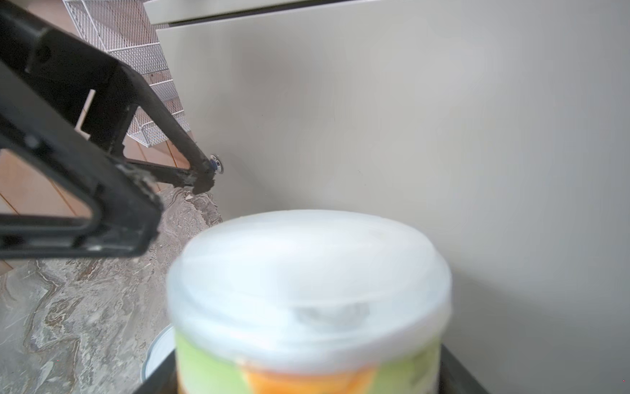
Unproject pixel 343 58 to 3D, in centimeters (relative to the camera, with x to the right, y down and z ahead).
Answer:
(1.8, -8.6, 15.8)

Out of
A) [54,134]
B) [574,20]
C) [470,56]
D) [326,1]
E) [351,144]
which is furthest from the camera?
[351,144]

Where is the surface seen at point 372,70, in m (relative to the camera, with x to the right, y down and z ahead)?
(0.035, -0.074, 0.152)

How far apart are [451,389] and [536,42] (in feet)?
0.43

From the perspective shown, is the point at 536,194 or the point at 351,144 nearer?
the point at 536,194

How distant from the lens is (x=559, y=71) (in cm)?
10.7

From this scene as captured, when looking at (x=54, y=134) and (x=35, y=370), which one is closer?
(x=54, y=134)

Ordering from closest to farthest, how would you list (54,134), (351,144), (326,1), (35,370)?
1. (54,134)
2. (326,1)
3. (351,144)
4. (35,370)

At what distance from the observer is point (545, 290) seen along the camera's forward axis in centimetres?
15.8

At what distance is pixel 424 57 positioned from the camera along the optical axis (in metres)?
0.13

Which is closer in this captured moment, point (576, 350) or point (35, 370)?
point (576, 350)

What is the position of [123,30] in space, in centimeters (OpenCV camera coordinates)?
(-40.1, -32.8, 48.1)

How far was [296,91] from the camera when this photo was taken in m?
0.19

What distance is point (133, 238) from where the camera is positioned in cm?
6.6

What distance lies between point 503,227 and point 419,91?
0.09m

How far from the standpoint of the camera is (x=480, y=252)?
170mm

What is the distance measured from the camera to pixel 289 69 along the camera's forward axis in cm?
18.6

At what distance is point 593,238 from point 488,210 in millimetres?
44

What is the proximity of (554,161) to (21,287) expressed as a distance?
0.72 metres

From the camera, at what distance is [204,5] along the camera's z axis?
20.4 cm

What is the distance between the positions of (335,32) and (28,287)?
0.63 metres

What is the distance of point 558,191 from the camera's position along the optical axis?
12.9 cm

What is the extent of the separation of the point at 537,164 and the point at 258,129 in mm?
213
